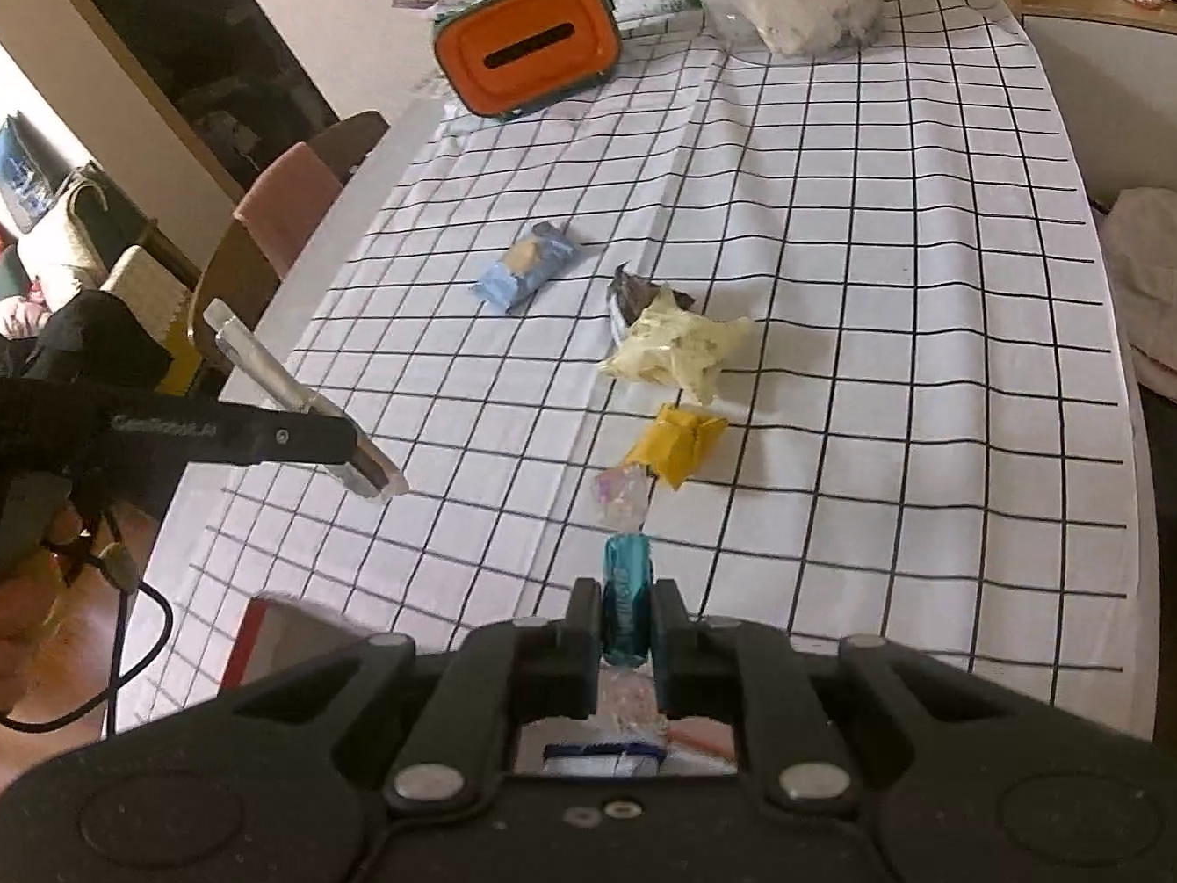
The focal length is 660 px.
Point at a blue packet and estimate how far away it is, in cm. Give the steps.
Pixel: (543, 254)
Edges: (488, 302), (563, 234)
Apparent span = √((563 - 488)² + (302 - 234)²) = 101 px
True span ≈ 8.1 cm
Depth = focal length · true span / apparent span = 660 · 8.1 / 101 = 52.9 cm
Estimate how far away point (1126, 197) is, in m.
0.59
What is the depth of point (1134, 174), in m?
0.60
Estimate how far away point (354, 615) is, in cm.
40.4
